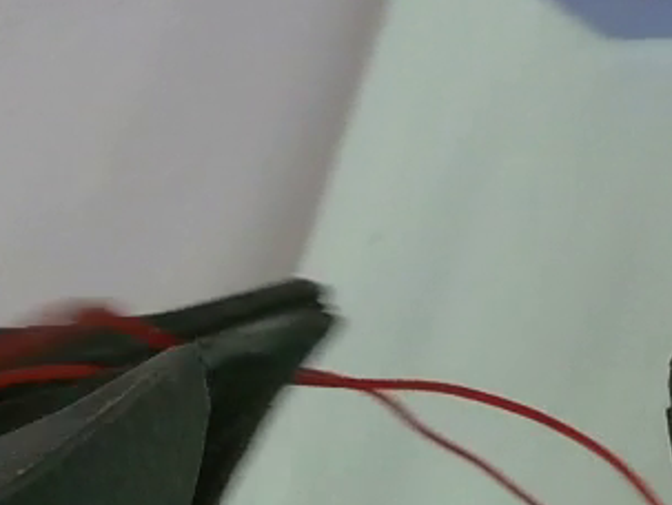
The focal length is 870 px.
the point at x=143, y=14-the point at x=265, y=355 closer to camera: point at x=265, y=355
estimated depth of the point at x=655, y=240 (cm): 52
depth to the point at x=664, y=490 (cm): 47
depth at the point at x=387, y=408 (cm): 69
